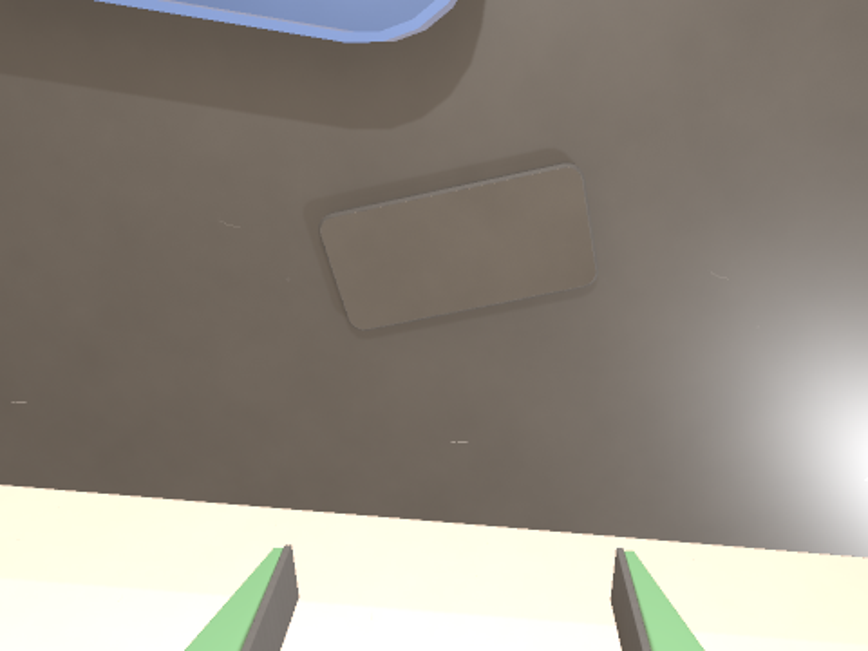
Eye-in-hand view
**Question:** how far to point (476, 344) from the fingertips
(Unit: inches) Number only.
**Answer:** 9.7

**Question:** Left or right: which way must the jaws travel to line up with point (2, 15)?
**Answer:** left

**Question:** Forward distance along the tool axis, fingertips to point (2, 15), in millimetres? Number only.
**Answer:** 236

